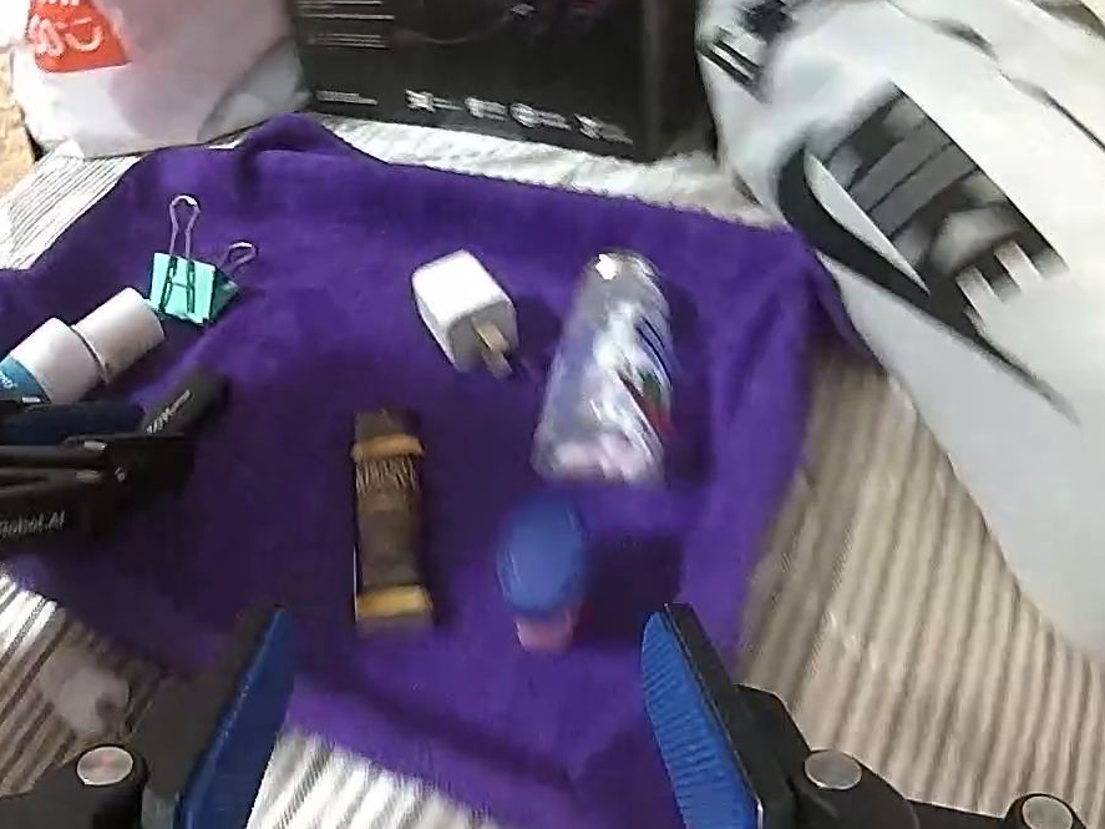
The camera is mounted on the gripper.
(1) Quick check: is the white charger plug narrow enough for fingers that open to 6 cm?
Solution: yep
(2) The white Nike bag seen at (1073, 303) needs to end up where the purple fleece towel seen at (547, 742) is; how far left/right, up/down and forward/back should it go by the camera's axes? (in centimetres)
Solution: left by 12.7 cm / down by 11.3 cm / forward by 4.5 cm
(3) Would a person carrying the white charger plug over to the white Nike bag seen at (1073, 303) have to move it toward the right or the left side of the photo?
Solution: right
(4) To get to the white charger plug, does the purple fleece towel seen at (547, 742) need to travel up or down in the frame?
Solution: up
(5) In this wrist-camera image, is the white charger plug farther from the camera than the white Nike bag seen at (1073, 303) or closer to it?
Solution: farther
